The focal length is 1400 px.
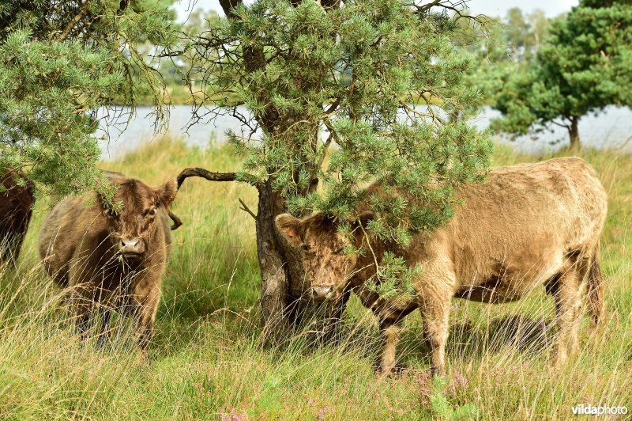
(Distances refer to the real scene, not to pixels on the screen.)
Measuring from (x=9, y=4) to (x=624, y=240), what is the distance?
10665 mm

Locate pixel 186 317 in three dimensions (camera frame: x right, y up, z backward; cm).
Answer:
(-135, -111, -1449)

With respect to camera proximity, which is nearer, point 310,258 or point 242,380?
point 242,380

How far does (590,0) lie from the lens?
3061 centimetres

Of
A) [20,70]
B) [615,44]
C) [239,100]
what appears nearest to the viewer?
[20,70]

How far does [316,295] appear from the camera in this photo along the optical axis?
439 inches

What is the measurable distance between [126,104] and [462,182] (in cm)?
393

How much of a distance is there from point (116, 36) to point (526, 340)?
17.3ft

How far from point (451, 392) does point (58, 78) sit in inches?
134

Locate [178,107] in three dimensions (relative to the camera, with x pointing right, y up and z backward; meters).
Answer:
(-6.33, 4.76, -64.62)

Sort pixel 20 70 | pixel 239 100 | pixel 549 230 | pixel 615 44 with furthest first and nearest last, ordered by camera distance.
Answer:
pixel 615 44 > pixel 549 230 > pixel 239 100 > pixel 20 70

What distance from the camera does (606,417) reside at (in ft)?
28.6

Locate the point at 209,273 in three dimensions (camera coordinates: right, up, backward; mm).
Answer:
(-1187, -702, -15633)

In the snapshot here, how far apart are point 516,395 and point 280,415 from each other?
65.8 inches

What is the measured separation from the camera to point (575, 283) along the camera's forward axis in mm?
13578

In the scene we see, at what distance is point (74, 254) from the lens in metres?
13.5

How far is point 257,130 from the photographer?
1266 centimetres

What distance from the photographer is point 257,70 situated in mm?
10641

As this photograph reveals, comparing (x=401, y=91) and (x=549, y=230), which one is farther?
(x=549, y=230)

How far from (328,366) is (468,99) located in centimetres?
242

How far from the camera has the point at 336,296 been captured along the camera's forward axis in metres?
11.6

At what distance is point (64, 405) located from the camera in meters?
8.90
